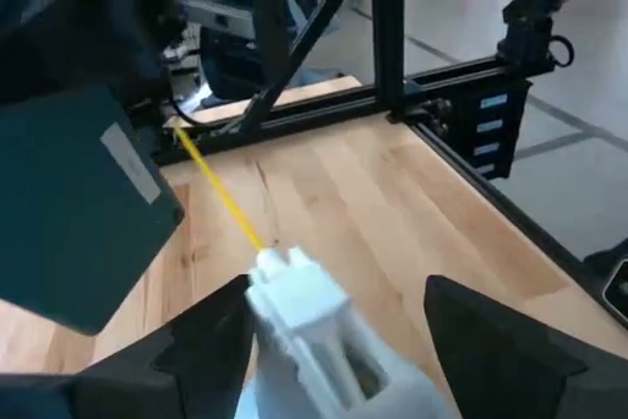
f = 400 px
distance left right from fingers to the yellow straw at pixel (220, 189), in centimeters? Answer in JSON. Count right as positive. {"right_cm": -11.5}
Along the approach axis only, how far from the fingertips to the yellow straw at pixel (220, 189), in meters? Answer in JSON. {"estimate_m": 0.391}
